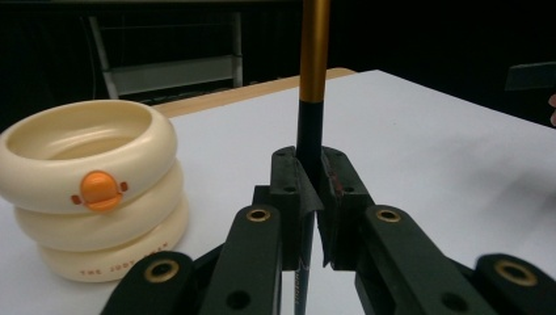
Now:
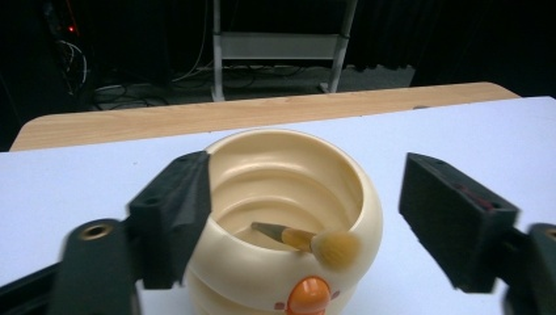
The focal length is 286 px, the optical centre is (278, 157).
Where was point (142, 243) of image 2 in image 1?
on the gripper
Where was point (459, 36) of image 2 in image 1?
[329, 40]
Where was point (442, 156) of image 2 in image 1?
[289, 121]
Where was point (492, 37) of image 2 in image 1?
[354, 37]
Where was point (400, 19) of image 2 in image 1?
[286, 34]
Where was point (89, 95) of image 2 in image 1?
out of view
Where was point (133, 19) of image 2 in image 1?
[0, 67]
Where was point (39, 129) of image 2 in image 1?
out of view
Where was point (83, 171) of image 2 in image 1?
out of view
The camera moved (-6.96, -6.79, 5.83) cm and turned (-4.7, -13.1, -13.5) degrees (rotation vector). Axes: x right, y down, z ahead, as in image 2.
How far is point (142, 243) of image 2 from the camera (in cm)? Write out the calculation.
Match in image 1: it moves with the camera, so can't triangulate
Estimated depth ≈ 6.5 cm
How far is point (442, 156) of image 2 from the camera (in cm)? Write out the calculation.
Match in image 1: (289, 121)
Lens distortion: small
Without the rotation = (289, 121) rotated by (4.7, 13.1, 13.5) degrees = (368, 107)
Shift in x = 368 - 442 = -74 px
Pixels from centre = 368 - 278 = 90 px
Depth = (focal length * move right - pixels from centre * move ahead) / shift = (286 * (-6.96) - 90 * 5.83) / (-74) = (-1990.56 - 524.7) / (-74) = -2515.26 / (-74) = 34.0 cm
